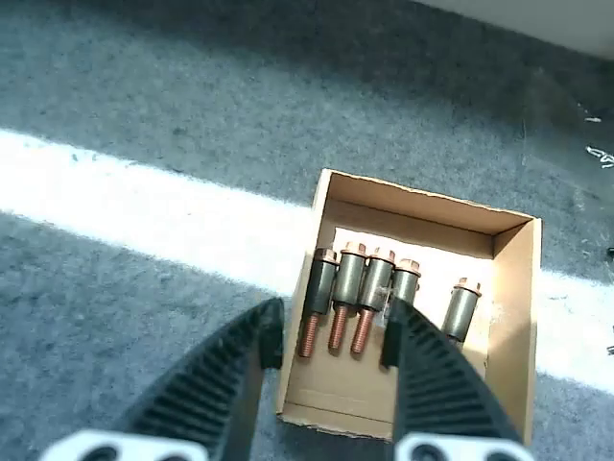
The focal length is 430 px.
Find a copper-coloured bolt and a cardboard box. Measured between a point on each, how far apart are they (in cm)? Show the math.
Copper-coloured bolt: pixel (363, 327), depth ~ 29.5 cm
Cardboard box: pixel (342, 394), depth ~ 29.3 cm
Offset across the image ~ 4.7 cm
Depth offset = 29.5 - 29.3 = 0.2 cm
Distance = sqrt(offset across the image**2 + depth offset**2) = sqrt(4.7**2 + 0.2**2) = 4.7 cm
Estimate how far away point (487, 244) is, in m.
0.33
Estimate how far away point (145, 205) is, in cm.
30.7
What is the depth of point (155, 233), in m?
0.30
